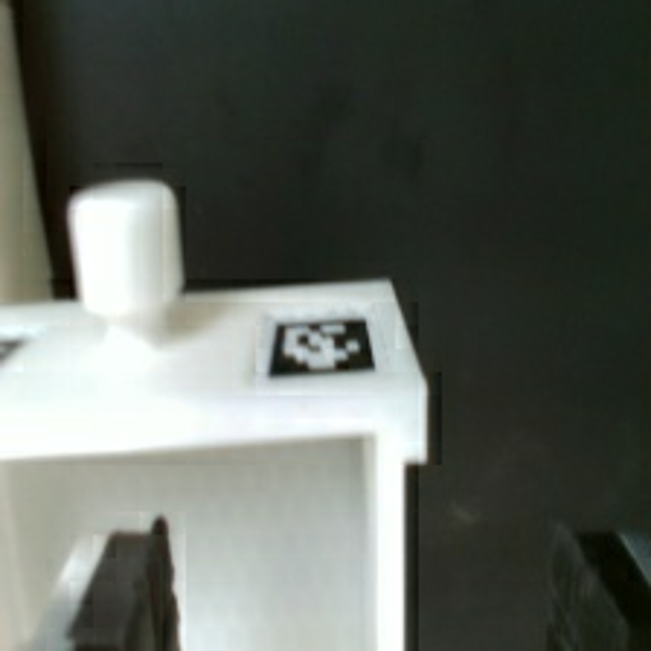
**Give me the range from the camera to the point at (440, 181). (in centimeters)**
Approximately 16.0 cm.

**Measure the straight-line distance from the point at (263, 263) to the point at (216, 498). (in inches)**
Close to 2.1 in.

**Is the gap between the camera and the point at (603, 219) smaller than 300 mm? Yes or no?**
Yes

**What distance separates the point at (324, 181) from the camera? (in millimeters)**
Close to 159 mm.

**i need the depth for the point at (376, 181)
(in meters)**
Looks like 0.160 m.

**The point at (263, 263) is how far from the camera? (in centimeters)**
16.4 cm, roughly.

